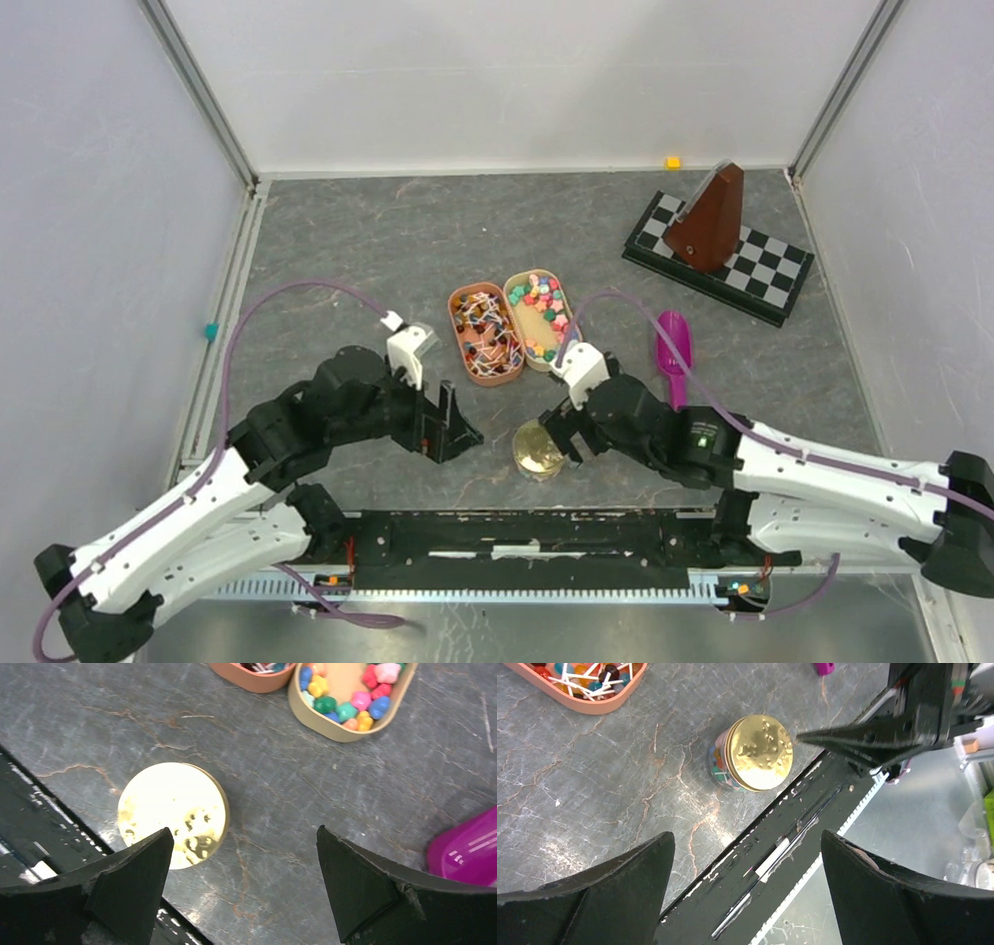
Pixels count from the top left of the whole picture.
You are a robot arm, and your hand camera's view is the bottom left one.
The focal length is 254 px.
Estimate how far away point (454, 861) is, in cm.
26.0
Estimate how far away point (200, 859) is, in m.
0.192
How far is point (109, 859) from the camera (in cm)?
9.7
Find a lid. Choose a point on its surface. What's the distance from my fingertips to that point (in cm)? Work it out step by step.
Where the fingertips would meet: pixel (244, 833), depth: about 15.0 cm
Lid: pixel (173, 813), depth: about 19.0 cm
Ahead = object depth - fingertip depth = 19.0 - 15.0 = 4.0 cm
Right of the fingertips: about -5.4 cm
Down from the fingertips: about -1.1 cm
Straight-line distance = sqrt(ahead^2 + right^2 + down^2) = sqrt(4.0^2 + (-5.4)^2 + (-1.1)^2) = 6.8 cm
